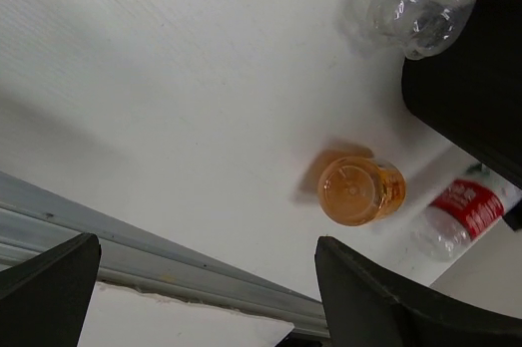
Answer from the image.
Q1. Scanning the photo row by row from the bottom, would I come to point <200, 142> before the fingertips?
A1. no

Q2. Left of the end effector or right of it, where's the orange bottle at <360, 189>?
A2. right

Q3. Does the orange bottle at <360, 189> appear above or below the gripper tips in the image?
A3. above

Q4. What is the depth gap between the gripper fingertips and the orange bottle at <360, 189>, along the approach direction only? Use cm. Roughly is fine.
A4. 15

